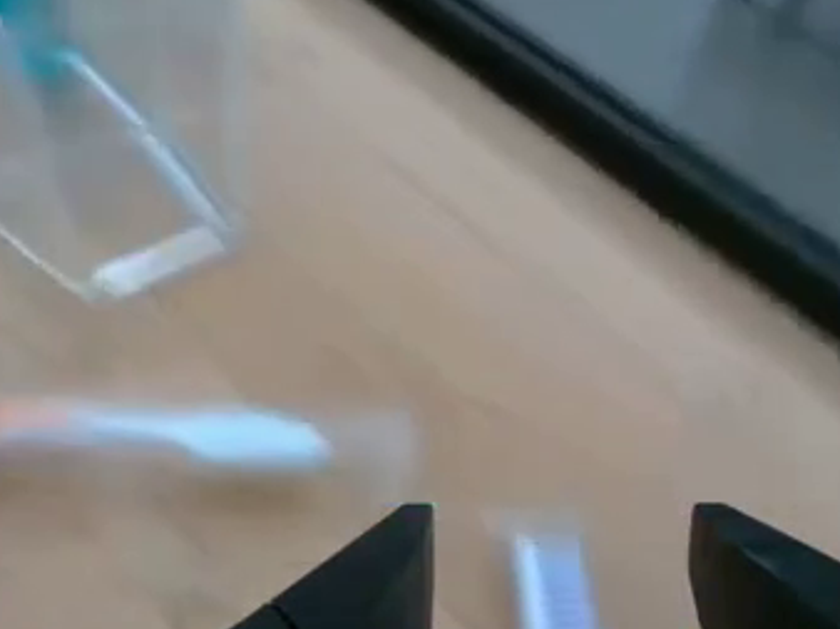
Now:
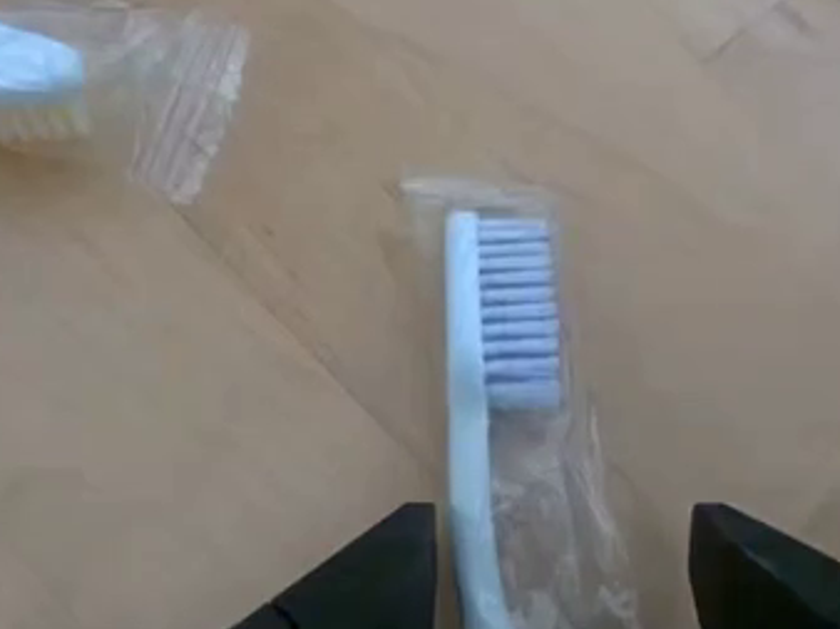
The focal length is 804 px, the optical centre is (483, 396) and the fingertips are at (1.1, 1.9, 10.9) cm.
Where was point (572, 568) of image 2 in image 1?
out of view
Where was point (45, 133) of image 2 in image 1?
[288, 480]
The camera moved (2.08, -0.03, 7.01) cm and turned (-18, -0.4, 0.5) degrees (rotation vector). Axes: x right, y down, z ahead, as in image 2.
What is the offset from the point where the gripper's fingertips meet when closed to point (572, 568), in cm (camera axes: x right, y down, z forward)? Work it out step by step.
In image 1: out of view, so can't triangulate
Depth ≈ 11.4 cm
Right of the camera = (x − centre x) × depth / focal length = (572 − 483) × 11.4 / 804 = 1.3 cm
Down from the camera = (y − centre y) × depth / focal length = (568 − 396) × 11.4 / 804 = 2.4 cm
Offset = (right, down, depth) − fingertips = (1.3, 2.4, 11.4) − (1.1, 1.9, 10.9) = (0.2, 0.5, 0.5) cm
If I closed now, would that point be between the fingertips? yes
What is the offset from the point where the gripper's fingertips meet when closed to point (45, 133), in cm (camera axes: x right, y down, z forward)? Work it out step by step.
In image 1: (288, 480)
Lens distortion: small
Without the rotation = (288, 480) rotated by (18, 0.4, -0.5) degrees = (290, 226)
Disparity in x = 290 − 45 = 245 px
Pixels from centre = 290 − 483 = -193 px
Depth = (focal length × move right − pixels from centre × move ahead) / disparity = (804 × 2.08 − (-193) × 7.01) / 245 = (1672.32 − (-1352.93)) / 245 = 3025.25 / 245 = 12.3 cm
Right of the camera = (x − centre x) × depth / focal length = (45 − 483) × 12.3 / 804 = -6.7 cm
Down from the camera = (y − centre y) × depth / focal length = (133 − 396) × 12.3 / 804 = -4.0 cm
Offset = (right, down, depth) − fingertips = (-6.7, -4.0, 12.3) − (1.1, 1.9, 10.9) = (-7.8, -5.9, 1.4) cm
If I closed now, would that point be between the fingertips? no
